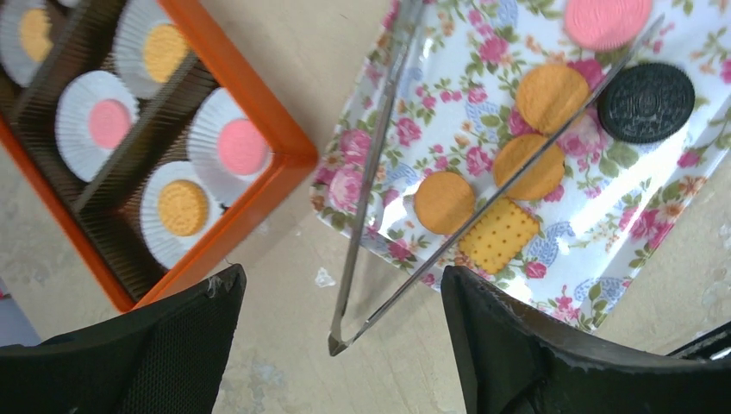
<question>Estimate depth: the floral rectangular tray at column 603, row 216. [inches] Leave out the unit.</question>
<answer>9.1</answer>
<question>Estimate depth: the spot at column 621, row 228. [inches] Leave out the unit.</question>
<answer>9.1</answer>
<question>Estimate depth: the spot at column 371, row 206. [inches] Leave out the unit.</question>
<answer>10.9</answer>
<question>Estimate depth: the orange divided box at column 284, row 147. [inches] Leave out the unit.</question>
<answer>9.5</answer>
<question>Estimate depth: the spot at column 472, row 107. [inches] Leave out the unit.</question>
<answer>9.7</answer>
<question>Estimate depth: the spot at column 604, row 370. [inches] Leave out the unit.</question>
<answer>2.2</answer>
